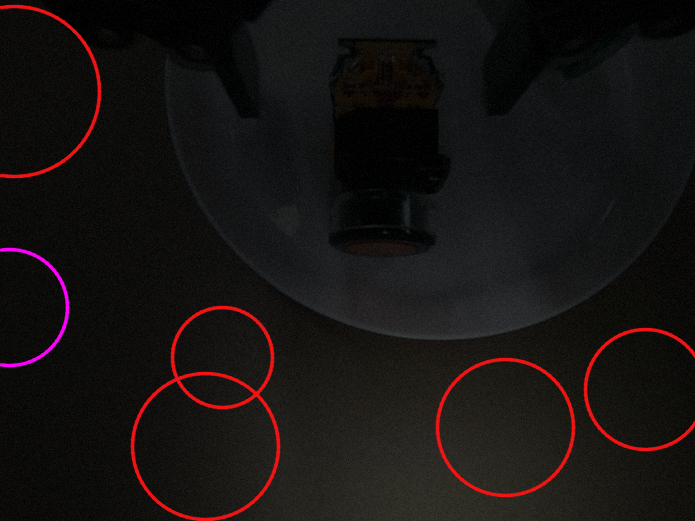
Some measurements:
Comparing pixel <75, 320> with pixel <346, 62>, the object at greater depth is pixel <75, 320>.
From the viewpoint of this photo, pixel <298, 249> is 0.146 meters away.
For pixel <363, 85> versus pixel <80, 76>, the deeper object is pixel <80, 76>.
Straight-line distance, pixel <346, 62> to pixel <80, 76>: 0.111 meters.
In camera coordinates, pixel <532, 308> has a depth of 0.139 meters.
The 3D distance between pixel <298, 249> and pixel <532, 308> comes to 0.081 meters.
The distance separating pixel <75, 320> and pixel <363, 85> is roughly 0.132 meters.
